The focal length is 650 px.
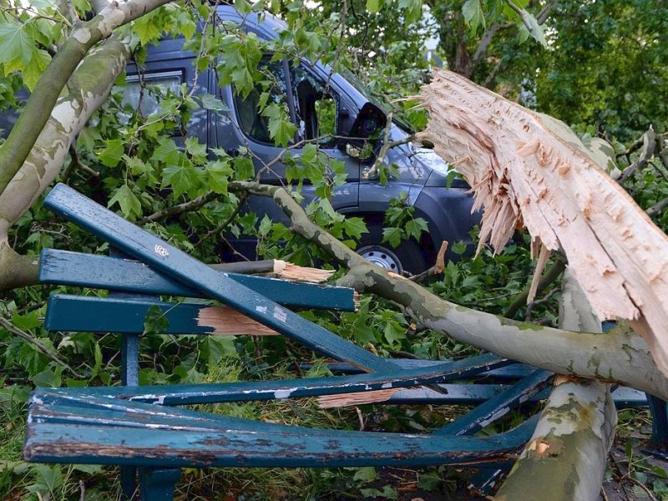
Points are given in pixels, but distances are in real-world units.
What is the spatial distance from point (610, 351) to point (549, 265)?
1731 millimetres

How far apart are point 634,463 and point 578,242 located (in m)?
1.59

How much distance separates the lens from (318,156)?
3453 mm

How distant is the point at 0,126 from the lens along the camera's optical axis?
16.5 ft

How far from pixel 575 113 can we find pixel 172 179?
1419 centimetres

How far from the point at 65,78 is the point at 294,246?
1378 millimetres

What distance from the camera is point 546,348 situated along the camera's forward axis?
1.79 meters

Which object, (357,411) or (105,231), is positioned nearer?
(105,231)

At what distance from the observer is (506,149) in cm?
200

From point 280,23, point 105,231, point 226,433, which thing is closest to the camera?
point 226,433

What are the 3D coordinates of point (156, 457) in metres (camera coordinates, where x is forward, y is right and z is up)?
(1.17, -0.32, -0.37)

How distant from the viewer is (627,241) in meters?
1.21

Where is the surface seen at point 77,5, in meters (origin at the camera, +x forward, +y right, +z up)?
(2.88, -1.15, 1.09)

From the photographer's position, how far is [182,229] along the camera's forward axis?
12.9ft

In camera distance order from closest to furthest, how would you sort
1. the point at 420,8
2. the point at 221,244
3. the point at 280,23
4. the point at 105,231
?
the point at 105,231 → the point at 420,8 → the point at 221,244 → the point at 280,23

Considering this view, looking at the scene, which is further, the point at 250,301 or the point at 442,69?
the point at 442,69

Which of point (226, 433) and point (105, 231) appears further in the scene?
point (105, 231)

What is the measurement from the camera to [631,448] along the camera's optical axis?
261 cm

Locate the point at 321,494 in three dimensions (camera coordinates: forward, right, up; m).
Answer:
(2.23, -0.04, -0.84)

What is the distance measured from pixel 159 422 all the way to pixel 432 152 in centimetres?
398

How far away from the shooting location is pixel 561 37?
1188cm

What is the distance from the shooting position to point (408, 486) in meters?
2.34

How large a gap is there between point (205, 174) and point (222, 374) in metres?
0.86
